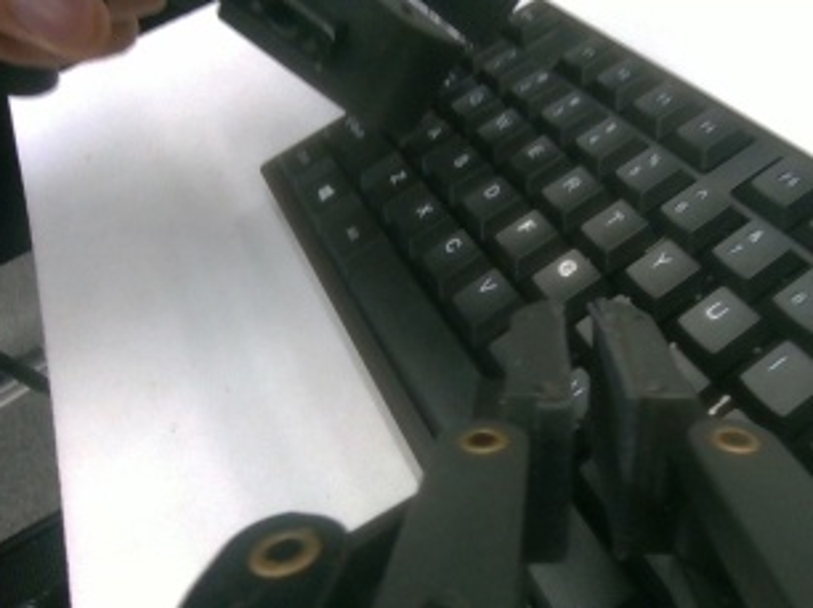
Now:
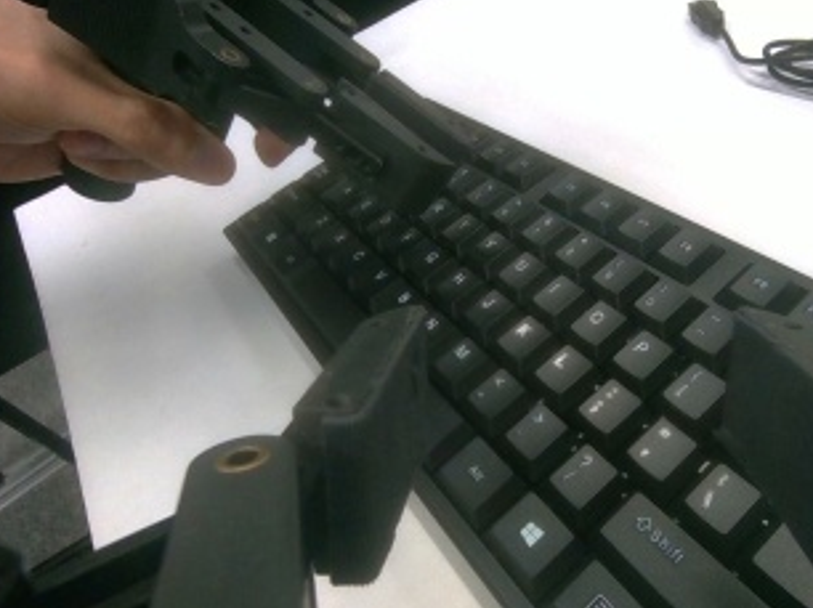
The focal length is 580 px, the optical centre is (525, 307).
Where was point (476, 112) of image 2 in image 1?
[604, 28]
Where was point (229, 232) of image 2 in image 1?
[269, 172]
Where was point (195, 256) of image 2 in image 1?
[221, 195]
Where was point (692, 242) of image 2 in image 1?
out of view
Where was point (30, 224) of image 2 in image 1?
[25, 120]
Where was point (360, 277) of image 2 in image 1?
[453, 280]
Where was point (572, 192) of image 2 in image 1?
[788, 188]
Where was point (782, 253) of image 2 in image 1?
out of view
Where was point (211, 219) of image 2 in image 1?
[244, 143]
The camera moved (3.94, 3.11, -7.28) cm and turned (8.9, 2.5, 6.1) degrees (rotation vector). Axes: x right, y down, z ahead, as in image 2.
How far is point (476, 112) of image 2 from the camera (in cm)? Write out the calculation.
Same point in image 1: (604, 28)
Lens distortion: small
Corrected for the turn = (604, 28) rotated by (-8.9, -2.5, -6.1) degrees = (551, 128)
Disparity in x = 551 - 476 = 75 px
Pixels from centre = 551 - 525 = 26 px
Depth = (focal length * move right - pixels from centre * move ahead) / disparity = (580 * 3.94 - 26 * (-7.28)) / 75 = (2285.2 - (-189.28)) / 75 = 2474.48 / 75 = 33.0 cm
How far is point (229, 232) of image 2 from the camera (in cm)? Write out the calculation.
Same point in image 1: (269, 172)
Lens distortion: small
Corrected for the turn = (269, 172) rotated by (-8.9, -2.5, -6.1) degrees = (235, 291)
Disparity in y = 291 - 232 = 59 px
Pixels from centre = 291 - 307 = -16 px
Depth = (focal length * move down - pixels from centre * move ahead) / disparity = (580 * 3.11 - (-16) * (-7.28)) / 59 = (1803.8 - 116.48) / 59 = 1687.32 / 59 = 28.6 cm
